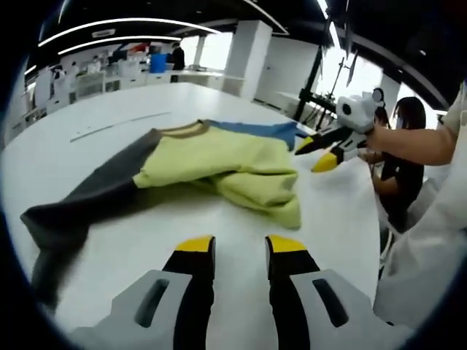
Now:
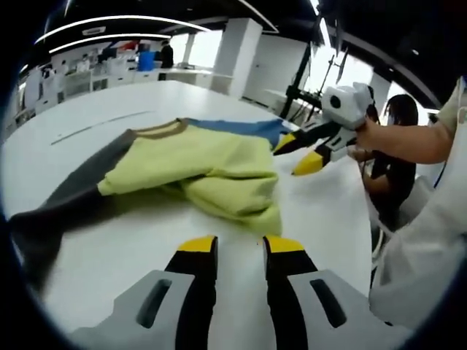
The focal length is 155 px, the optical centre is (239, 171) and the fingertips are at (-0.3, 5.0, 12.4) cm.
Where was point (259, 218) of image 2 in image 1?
[282, 209]
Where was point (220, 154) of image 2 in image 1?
[246, 153]
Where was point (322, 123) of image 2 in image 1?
[336, 128]
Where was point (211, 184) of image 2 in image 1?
[242, 179]
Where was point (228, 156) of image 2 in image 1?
[254, 155]
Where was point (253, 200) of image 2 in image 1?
[278, 193]
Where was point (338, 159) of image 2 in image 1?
[349, 159]
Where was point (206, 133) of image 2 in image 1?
[228, 134]
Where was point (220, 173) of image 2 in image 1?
[248, 169]
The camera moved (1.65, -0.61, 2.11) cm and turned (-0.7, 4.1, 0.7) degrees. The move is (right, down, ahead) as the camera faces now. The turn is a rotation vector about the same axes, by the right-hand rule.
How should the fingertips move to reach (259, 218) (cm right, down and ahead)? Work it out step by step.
Same point in image 1: (282, 209)
Lens distortion: too large to triangulate
Estimated depth: about 13.8 cm
Right of the camera = (x - centre x) * depth / focal length = (259 - 239) * 13.8 / 155 = 1.8 cm
Down from the camera = (y - centre y) * depth / focal length = (218 - 171) * 13.8 / 155 = 4.2 cm
From the fingertips = (right, down, depth) - fingertips = (1.8, 4.2, 13.8) - (-0.3, 5.0, 12.4) = (2.1, -0.8, 1.4) cm
Is that point where the fingertips would close? maybe
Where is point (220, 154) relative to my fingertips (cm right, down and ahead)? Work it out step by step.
Same point in image 1: (246, 153)
Lens distortion: small
Without the rotation = (246, 153) rotated by (0.7, -4.1, -0.7) degrees = (235, 151)
Parallax in x = 235 - 220 = 15 px
Pixels from centre = 235 - 239 = -4 px
Depth = (focal length * move right - pixels from centre * move ahead) / parallax = (155 * 1.65 - (-4) * 2.11) / 15 = (255.75 - (-8.44)) / 15 = 264.19 / 15 = 17.6 cm
Right of the camera = (x - centre x) * depth / focal length = (220 - 239) * 17.6 / 155 = -2.2 cm
Down from the camera = (y - centre y) * depth / focal length = (154 - 171) * 17.6 / 155 = -1.9 cm
From the fingertips = (right, down, depth) - fingertips = (-2.2, -1.9, 17.6) - (-0.3, 5.0, 12.4) = (-1.9, -6.9, 5.2) cm
Is that point where the fingertips would close? no
